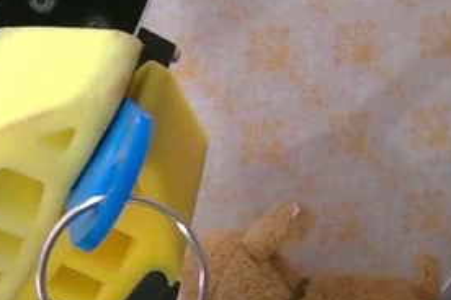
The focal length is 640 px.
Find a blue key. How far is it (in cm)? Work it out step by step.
Location: (113, 168)
Edge pixels: (73, 243), (148, 113)
Size in pixels = sqrt((148 - 73)**2 + (243 - 113)**2) = 150 px
Actual size ~ 2.2 cm
Depth = focal length * actual size / size in pixels = 640 * 2.2 / 150 = 9.4 cm
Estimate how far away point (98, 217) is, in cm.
8.9
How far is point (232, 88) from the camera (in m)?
0.665
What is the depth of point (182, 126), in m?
0.119
